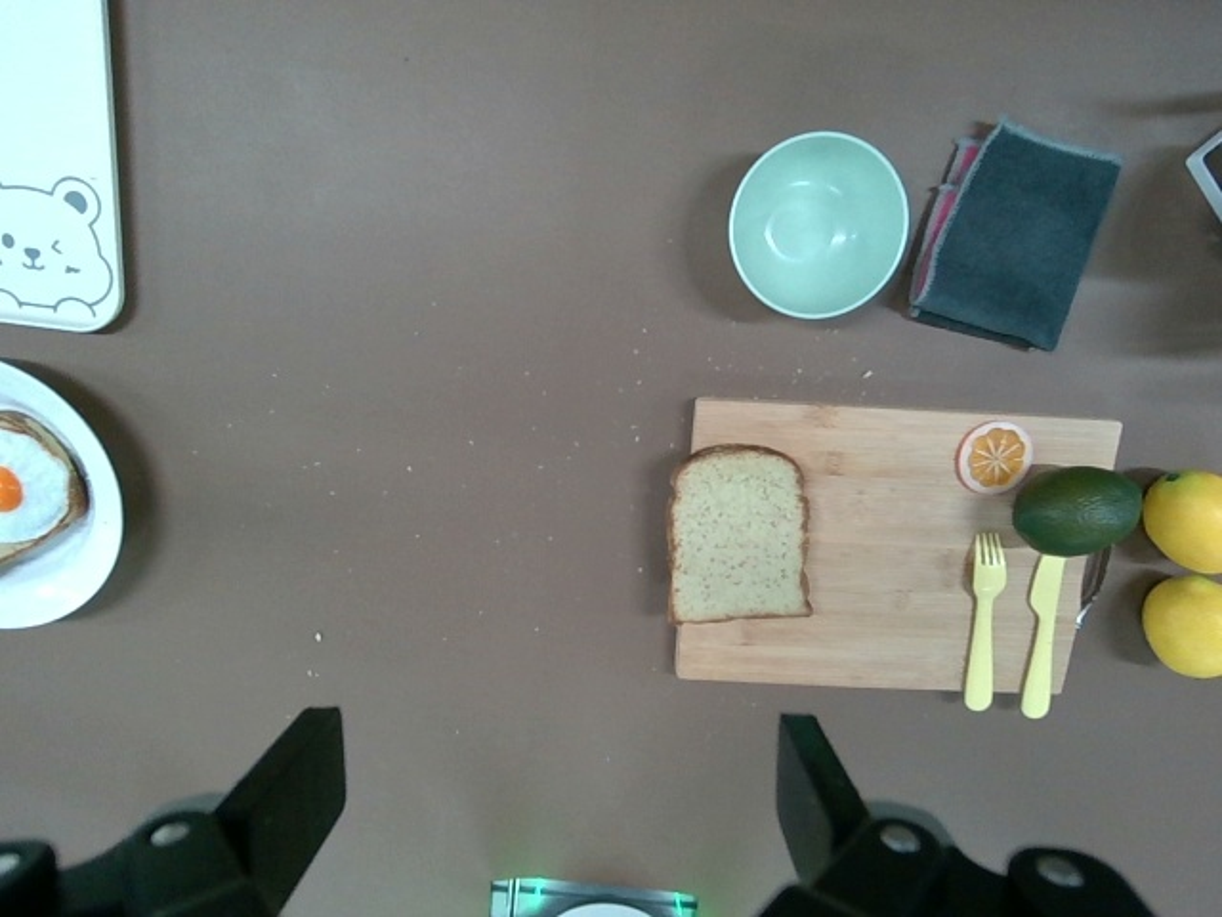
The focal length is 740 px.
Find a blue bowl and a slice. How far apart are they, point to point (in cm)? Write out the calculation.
Blue bowl: at (821, 205), depth ≈ 52.0 cm
Slice: at (739, 514), depth ≈ 56.4 cm
Offset in the image plane ≈ 22.7 cm
Depth offset = 56.4 - 52.0 = 4.4 cm
Straight-line distance = sqrt(offset in the image plane^2 + depth offset^2) = sqrt(22.7^2 + 4.4^2) = 23.1 cm
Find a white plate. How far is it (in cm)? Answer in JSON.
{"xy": [58, 577], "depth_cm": 61.1}
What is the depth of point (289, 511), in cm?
60.4
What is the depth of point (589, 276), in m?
0.554
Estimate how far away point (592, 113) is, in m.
0.525
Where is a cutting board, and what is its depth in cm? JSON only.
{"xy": [898, 520], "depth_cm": 58.2}
